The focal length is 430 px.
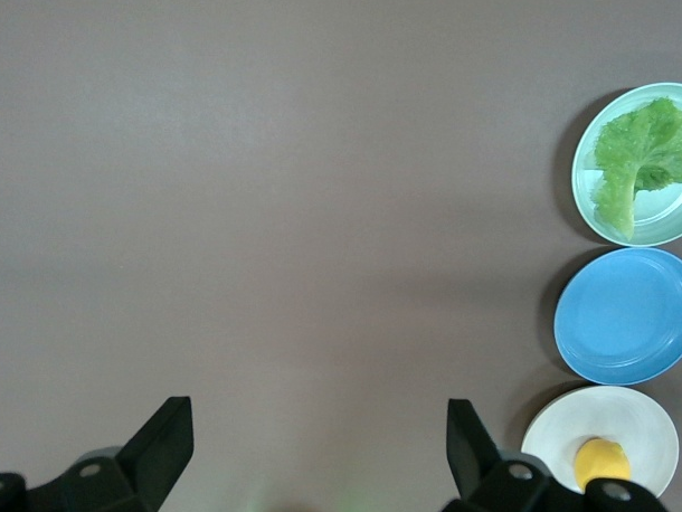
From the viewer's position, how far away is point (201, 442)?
648 mm

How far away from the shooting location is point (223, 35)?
52.1cm

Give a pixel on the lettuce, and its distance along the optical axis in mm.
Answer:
[644,154], 523 mm

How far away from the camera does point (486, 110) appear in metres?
0.537

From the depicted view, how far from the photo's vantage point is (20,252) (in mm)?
585

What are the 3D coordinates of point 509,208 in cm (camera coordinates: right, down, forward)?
(22.0, -6.2, 56.4)

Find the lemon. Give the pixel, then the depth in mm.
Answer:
(600, 462), 590 mm

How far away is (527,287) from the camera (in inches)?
23.13

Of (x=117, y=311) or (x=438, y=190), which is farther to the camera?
(x=117, y=311)

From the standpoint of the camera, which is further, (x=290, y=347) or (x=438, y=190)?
(x=290, y=347)

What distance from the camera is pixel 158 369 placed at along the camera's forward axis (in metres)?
0.621

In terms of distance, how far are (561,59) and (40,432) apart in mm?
885

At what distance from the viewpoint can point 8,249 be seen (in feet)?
1.916

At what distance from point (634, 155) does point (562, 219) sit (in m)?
0.110

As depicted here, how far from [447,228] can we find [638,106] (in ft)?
0.897

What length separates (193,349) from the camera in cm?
61.4

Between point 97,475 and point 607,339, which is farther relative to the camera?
point 607,339

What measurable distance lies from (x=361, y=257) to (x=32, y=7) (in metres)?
0.495

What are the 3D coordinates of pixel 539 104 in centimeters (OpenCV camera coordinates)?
(24.7, -18.9, 53.4)
